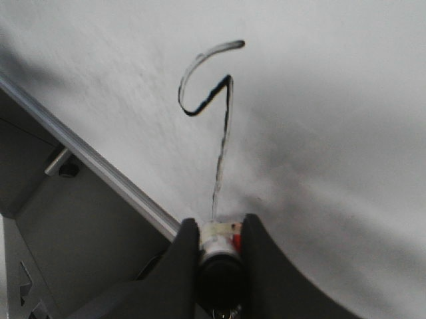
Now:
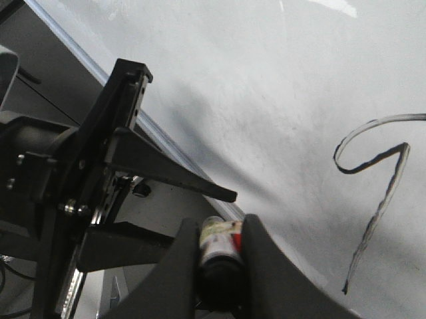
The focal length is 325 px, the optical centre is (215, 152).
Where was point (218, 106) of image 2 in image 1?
[73, 60]
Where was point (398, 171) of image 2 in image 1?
[229, 106]
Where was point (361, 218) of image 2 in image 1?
[211, 159]
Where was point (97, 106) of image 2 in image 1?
moved
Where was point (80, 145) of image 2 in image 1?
moved
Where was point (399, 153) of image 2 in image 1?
[226, 87]
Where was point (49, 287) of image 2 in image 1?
out of view
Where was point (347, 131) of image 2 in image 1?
[182, 70]
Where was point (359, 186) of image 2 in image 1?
[203, 127]
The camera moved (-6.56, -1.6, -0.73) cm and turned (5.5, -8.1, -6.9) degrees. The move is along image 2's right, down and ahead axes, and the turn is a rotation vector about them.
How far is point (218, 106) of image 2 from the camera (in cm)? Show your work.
Same point in image 1: (73, 60)
Lens distortion: small
Without the rotation = (73, 60) rotated by (-5.5, 8.1, 6.9) degrees = (137, 84)
Shift in x = 137 - 218 = -81 px
Pixels from centre = 137 - 215 = -78 px
Depth = (focal length * move right - pixels from centre * move ahead) / shift = (325 * (-6.56) - (-78) * (-0.73)) / (-81) = (-2132 - 56.94) / (-81) = -2188.94 / (-81) = 27.0 cm
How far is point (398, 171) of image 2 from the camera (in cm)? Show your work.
Same point in image 1: (229, 106)
Lens distortion: small
Without the rotation = (229, 106) rotated by (-5.5, 8.1, 6.9) degrees = (279, 142)
Shift in x = 279 - 398 = -119 px
Pixels from centre = 279 - 215 = 64 px
Depth = (focal length * move right - pixels from centre * move ahead) / shift = (325 * (-6.56) - 64 * (-0.73)) / (-119) = (-2132 - (-46.72)) / (-119) = -2085.28 / (-119) = 17.5 cm
